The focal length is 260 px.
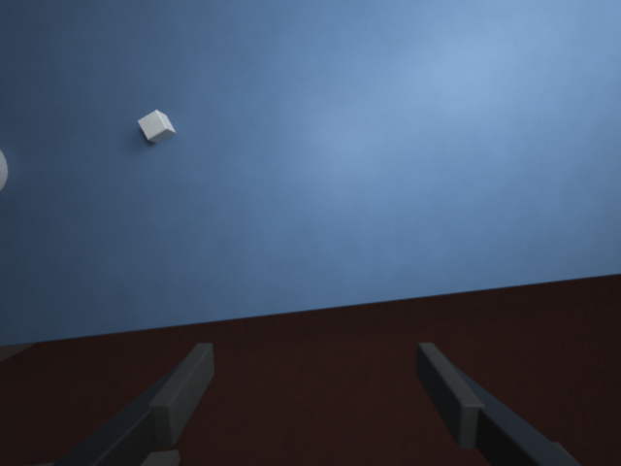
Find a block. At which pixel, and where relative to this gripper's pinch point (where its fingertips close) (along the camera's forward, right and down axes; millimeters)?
(156, 126), offset (213, -198, -194)

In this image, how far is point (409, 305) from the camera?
51.09 inches

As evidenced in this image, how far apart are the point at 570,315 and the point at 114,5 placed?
194.0 cm

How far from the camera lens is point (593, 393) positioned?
1.348 metres

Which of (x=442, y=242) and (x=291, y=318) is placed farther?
(x=291, y=318)

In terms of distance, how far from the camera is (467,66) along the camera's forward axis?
1.124 ft

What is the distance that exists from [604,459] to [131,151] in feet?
8.119

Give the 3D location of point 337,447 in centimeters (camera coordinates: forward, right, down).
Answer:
(140.6, 14.3, 114.9)

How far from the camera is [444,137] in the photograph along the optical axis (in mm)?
355

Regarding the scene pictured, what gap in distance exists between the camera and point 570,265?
1.232 feet

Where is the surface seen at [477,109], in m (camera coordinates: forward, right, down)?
(0.349, 0.223, -0.165)

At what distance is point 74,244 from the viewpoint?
0.380m

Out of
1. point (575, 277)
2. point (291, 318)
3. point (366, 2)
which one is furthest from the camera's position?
point (291, 318)

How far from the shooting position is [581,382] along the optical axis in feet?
4.400

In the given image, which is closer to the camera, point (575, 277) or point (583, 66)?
point (583, 66)

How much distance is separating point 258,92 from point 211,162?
114 millimetres

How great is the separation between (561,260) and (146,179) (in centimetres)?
60.0

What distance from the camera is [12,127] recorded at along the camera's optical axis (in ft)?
1.179
